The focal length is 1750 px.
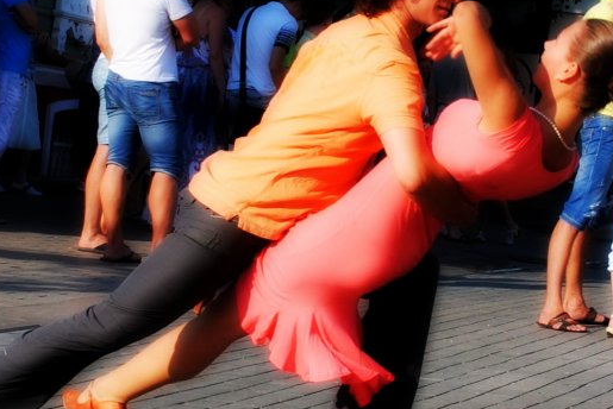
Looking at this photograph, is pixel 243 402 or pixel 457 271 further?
pixel 457 271

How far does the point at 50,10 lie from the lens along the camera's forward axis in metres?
18.0

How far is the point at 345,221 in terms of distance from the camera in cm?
484

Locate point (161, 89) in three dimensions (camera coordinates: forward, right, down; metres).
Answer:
(9.61, -0.79, -0.63)

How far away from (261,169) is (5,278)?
14.9 ft

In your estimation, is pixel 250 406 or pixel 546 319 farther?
pixel 546 319

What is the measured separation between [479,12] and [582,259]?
16.6ft

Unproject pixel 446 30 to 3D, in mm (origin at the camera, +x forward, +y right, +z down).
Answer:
(4681, 375, -465)

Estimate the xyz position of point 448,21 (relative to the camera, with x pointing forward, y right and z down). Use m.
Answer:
(4.70, 0.38, -0.49)

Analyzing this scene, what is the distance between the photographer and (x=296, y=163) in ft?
16.0

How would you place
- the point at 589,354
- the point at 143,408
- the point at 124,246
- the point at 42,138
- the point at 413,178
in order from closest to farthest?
the point at 413,178 < the point at 143,408 < the point at 589,354 < the point at 124,246 < the point at 42,138

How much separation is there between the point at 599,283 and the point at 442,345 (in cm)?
439

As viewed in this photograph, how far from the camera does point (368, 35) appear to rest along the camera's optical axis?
4882 millimetres

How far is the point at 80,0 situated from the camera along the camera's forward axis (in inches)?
727

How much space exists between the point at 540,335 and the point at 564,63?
13.8ft

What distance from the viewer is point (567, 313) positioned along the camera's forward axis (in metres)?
9.51

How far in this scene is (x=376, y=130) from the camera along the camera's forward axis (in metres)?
4.69

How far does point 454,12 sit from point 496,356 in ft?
11.9

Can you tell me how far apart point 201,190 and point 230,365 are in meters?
2.37

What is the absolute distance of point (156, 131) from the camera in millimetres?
9583

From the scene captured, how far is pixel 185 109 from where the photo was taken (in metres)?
11.0

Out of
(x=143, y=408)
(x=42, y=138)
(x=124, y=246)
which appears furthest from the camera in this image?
(x=42, y=138)

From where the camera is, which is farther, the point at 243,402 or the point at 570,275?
the point at 570,275
